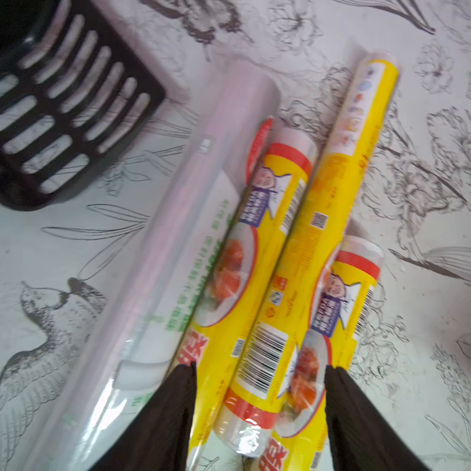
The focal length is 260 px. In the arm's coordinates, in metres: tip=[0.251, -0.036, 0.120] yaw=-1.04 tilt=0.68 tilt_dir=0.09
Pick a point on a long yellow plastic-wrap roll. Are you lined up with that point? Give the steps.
Long yellow plastic-wrap roll: at (254, 398)
Going straight down, the gripper lands at: (223, 334)
Offset right in the image ≈ 0.021 m
Offset up in the image ≈ -0.038 m
Image right, in the arm's axes = (cos(yaw), sin(yaw)) = (cos(-1.04), sin(-1.04)) = (0.506, -0.862)
Image up, in the arm's axes = (-sin(yaw), cos(yaw)) = (0.862, 0.506)
Move = offset right · image right + offset up · image up = 0.021 · (0.506, -0.862) + (-0.038) · (0.862, 0.506) = (-0.022, -0.037) m
New position = tip + move = (0.251, -0.036) + (-0.022, -0.037) = (0.229, -0.073) m
Distance to move = √((-0.022)² + (-0.037)²) = 0.043 m
Lined up (within 0.02 m)? 0.043 ≥ 0.02, so no
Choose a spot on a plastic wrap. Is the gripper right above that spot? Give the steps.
Plastic wrap: at (123, 364)
Going straight down, the gripper lands at: (223, 334)
Offset right in the image ≈ -0.054 m
Offset up in the image ≈ -0.009 m
Image right, in the arm's axes = (cos(yaw), sin(yaw)) = (cos(-1.04), sin(-1.04)) = (0.506, -0.862)
Image up, in the arm's axes = (-sin(yaw), cos(yaw)) = (0.862, 0.506)
Move = offset right · image right + offset up · image up = -0.054 · (0.506, -0.862) + (-0.009) · (0.862, 0.506) = (-0.035, 0.042) m
New position = tip + move = (0.251, -0.036) + (-0.035, 0.042) = (0.216, 0.006) m
Distance to move = √((-0.035)² + 0.042²) = 0.055 m
Lined up (within 0.02 m)? 0.055 ≥ 0.02, so no
